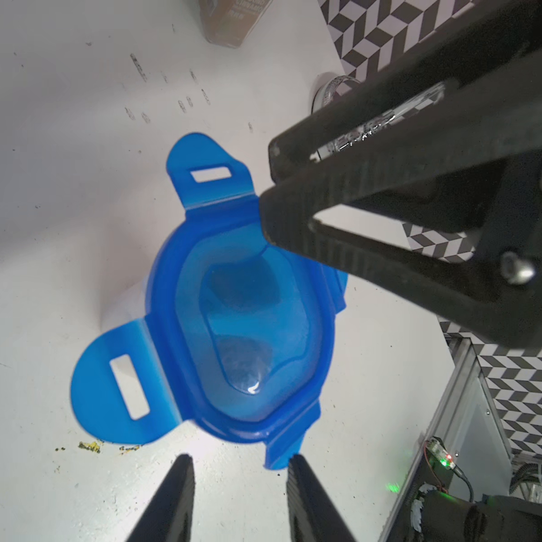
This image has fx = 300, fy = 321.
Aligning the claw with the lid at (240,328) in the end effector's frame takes 0.5cm right and 2.2cm up.
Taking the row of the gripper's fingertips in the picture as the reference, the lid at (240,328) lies above it.
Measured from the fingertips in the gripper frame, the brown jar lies 0.4cm right, 17.1cm up and 29.3cm forward.
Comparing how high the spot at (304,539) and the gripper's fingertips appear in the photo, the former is lower.
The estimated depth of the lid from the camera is 11.8cm.
